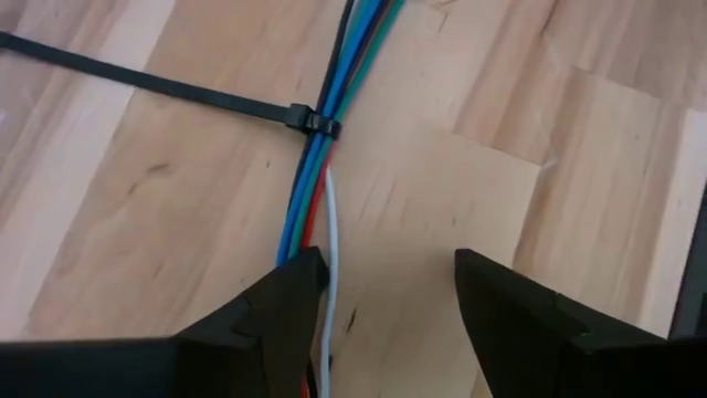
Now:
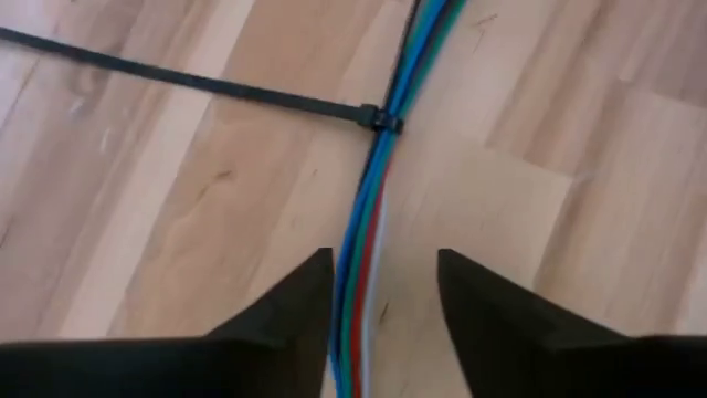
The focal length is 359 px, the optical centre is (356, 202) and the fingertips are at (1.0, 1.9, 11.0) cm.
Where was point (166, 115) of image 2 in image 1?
[78, 104]
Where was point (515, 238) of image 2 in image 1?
[487, 230]
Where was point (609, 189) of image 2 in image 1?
[576, 177]
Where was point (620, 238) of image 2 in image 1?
[589, 227]
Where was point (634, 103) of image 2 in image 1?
[593, 90]
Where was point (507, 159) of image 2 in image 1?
[474, 147]
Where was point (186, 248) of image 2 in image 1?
[114, 251]
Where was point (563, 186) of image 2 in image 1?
[532, 174]
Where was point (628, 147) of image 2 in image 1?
[590, 134]
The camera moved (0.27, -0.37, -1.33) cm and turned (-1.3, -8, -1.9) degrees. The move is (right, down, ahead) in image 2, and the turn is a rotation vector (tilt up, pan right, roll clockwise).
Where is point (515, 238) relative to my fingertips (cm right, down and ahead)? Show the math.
In image 1: (487, 230)
Lens distortion: small
With the camera's turn undone = (487, 230) rotated by (1.3, 8, 1.9) degrees = (546, 229)
Parallax in x = 546 - 515 = 31 px
Pixels from centre = 546 - 356 = 190 px
Depth = (focal length * move right - pixels from centre * move ahead) / parallax = (359 * 0.27 - 190 * (-1.33)) / 31 = (96.93 - (-252.7)) / 31 = 349.63 / 31 = 11.3 cm
Right of the camera = (x - centre x) * depth / focal length = (515 - 356) * 11.3 / 359 = 5.0 cm
Down from the camera = (y - centre y) * depth / focal length = (238 - 202) * 11.3 / 359 = 1.1 cm
From the fingertips = (right, down, depth) - fingertips = (5.0, 1.1, 11.3) - (1.0, 1.9, 11.0) = (4.0, -0.8, 0.3) cm
Between the fingers? maybe
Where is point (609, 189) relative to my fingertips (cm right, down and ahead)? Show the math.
In image 1: (576, 177)
Lens distortion: small
With the camera's turn undone = (576, 177) rotated by (1.3, 8, 1.9) degrees = (653, 175)
Parallax in x = 653 - 609 = 44 px
Pixels from centre = 653 - 356 = 297 px
Depth = (focal length * move right - pixels from centre * move ahead) / parallax = (359 * 0.27 - 297 * (-1.33)) / 44 = (96.93 - (-395.01)) / 44 = 491.94 / 44 = 11.2 cm
Right of the camera = (x - centre x) * depth / focal length = (609 - 356) * 11.2 / 359 = 7.9 cm
Down from the camera = (y - centre y) * depth / focal length = (189 - 202) * 11.2 / 359 = -0.4 cm
From the fingertips = (right, down, depth) - fingertips = (7.9, -0.4, 11.2) - (1.0, 1.9, 11.0) = (6.9, -2.3, 0.2) cm
Between the fingers? no
